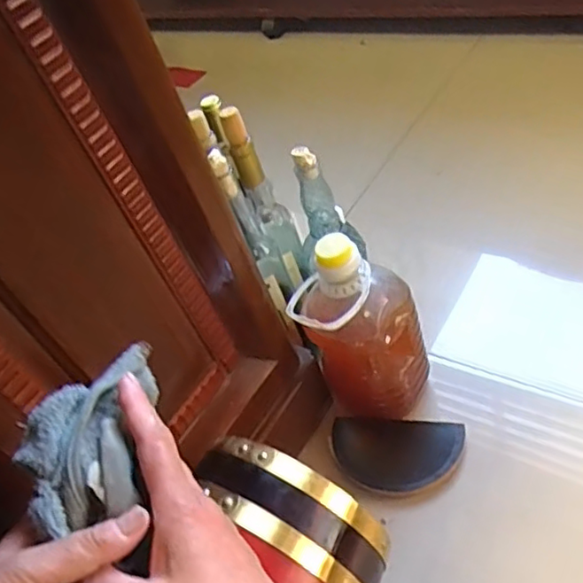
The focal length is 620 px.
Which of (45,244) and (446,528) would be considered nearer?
(45,244)

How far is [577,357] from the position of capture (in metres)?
0.872

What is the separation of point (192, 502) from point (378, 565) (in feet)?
0.800

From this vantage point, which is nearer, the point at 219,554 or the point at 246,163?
the point at 219,554

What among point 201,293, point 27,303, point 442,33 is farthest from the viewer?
point 442,33

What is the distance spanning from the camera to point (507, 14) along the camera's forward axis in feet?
4.124

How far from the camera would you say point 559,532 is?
0.626 meters

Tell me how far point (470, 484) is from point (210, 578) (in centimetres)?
46.0

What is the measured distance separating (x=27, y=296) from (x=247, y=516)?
24.7cm

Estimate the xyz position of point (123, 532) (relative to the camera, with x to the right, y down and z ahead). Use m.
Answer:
(-0.085, 0.121, 0.311)

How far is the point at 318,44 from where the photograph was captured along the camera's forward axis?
1538 mm

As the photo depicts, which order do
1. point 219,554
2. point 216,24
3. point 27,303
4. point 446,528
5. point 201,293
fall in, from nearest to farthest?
point 219,554 → point 27,303 → point 201,293 → point 446,528 → point 216,24

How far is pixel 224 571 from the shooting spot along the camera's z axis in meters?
0.301

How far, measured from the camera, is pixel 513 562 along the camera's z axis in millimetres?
626

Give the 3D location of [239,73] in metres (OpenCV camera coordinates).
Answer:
(-0.131, -0.550, 1.553)

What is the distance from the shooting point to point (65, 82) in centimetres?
43.8

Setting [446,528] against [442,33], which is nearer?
[446,528]

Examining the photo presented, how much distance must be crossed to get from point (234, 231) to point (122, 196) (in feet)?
0.432

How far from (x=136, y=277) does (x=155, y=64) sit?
0.572ft

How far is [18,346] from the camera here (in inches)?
18.17

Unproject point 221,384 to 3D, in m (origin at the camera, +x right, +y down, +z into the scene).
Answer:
(-0.074, 0.100, 0.660)

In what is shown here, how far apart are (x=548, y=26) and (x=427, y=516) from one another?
103.1 cm

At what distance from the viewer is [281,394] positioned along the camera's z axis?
2.346 feet
